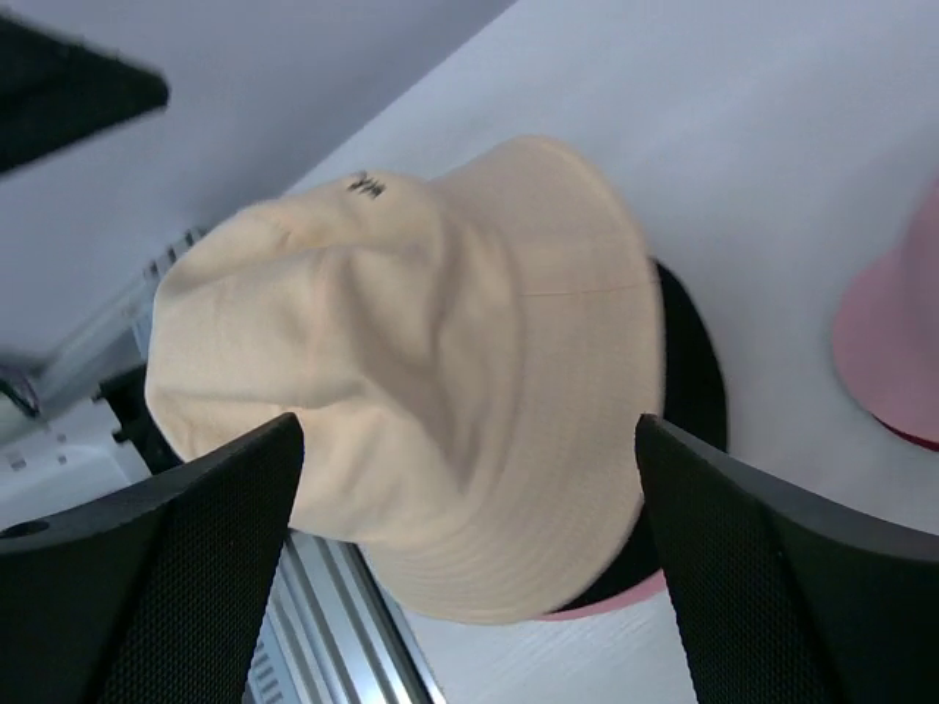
Q1. When pixel columns are numbered from the right, which object has the smaller column index, the pink brim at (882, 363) or the cream hat?
A1. The pink brim.

Q2. If a function returns true when its first argument is farther from the camera, does `check(the cream hat, the pink brim)` return true?
A2. No.

Q3. Does the cream hat fall short of being as far from the camera as the pink brim?
A3. Yes.

Q4. If the gripper must move toward the pink brim, should it shift right or left in this view?
A4. Right.

